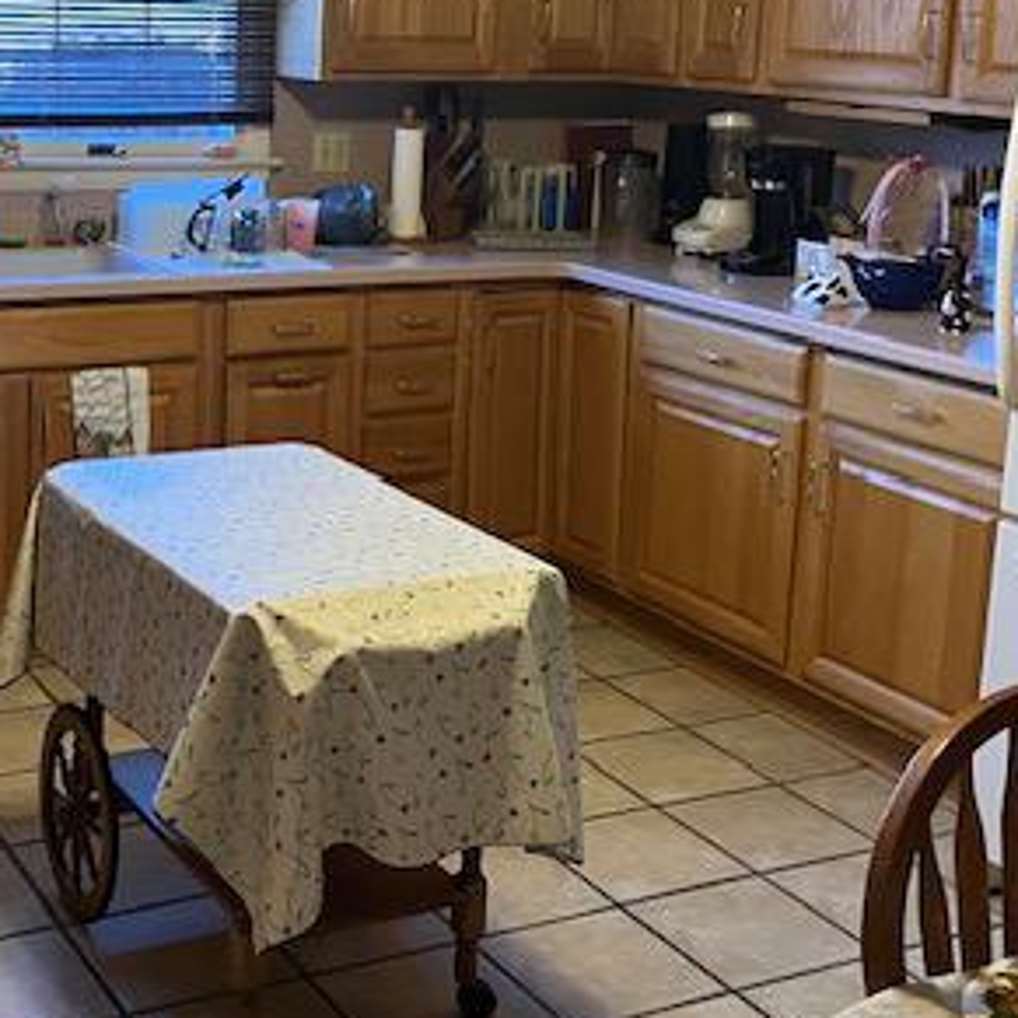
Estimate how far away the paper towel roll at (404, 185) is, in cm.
486.7
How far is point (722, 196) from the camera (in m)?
4.676
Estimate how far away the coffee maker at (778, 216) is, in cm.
450.8
